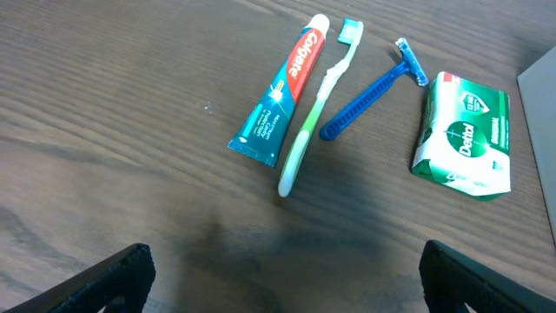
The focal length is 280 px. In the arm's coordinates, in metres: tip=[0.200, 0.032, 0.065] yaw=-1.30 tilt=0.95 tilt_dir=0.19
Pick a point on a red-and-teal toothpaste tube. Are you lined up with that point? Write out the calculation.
Red-and-teal toothpaste tube: at (257, 140)
Spot straight below the gripper: (263, 277)
Error right in the image ≈ -0.007 m
Error up in the image ≈ 0.086 m
Image right, in the arm's axes = (cos(yaw), sin(yaw)) = (cos(-1.30), sin(-1.30)) = (0.267, -0.964)
Image up, in the arm's axes = (-sin(yaw), cos(yaw)) = (0.964, 0.267)
Move = error right × image right + error up × image up = -0.007 × (0.267, -0.964) + 0.086 × (0.964, 0.267) = (0.081, 0.030) m
Target = tip + move = (0.200, 0.032) + (0.081, 0.030) = (0.281, 0.062) m
Distance to move = √(0.081² + 0.030²) = 0.086 m
Lined up (within 0.02 m)? 0.086 ≥ 0.02, so no
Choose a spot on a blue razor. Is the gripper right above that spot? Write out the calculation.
Blue razor: at (410, 65)
Spot straight below the gripper: (263, 277)
Error right in the image ≈ 0.117 m
Error up in the image ≈ 0.165 m
Image right, in the arm's axes = (cos(yaw), sin(yaw)) = (cos(-1.30), sin(-1.30)) = (0.267, -0.964)
Image up, in the arm's axes = (-sin(yaw), cos(yaw)) = (0.964, 0.267)
Move = error right × image right + error up × image up = 0.117 × (0.267, -0.964) + 0.165 × (0.964, 0.267) = (0.190, -0.069) m
Target = tip + move = (0.200, 0.032) + (0.190, -0.069) = (0.390, -0.037) m
Distance to move = √(0.190² + (-0.069)²) = 0.202 m
Lined up (within 0.02 m)? 0.202 ≥ 0.02, so no
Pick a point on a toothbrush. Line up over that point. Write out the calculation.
Toothbrush: at (352, 30)
Spot straight below the gripper: (263, 277)
Error right in the image ≈ 0.073 m
Error up in the image ≈ 0.207 m
Image right, in the arm's axes = (cos(yaw), sin(yaw)) = (cos(-1.30), sin(-1.30)) = (0.267, -0.964)
Image up, in the arm's axes = (-sin(yaw), cos(yaw)) = (0.964, 0.267)
Move = error right × image right + error up × image up = 0.073 × (0.267, -0.964) + 0.207 × (0.964, 0.267) = (0.219, -0.015) m
Target = tip + move = (0.200, 0.032) + (0.219, -0.015) = (0.419, 0.017) m
Distance to move = √(0.219² + (-0.015)²) = 0.220 m
Lined up before moving (within 0.02 m)? 0.220 ≥ 0.02, so no
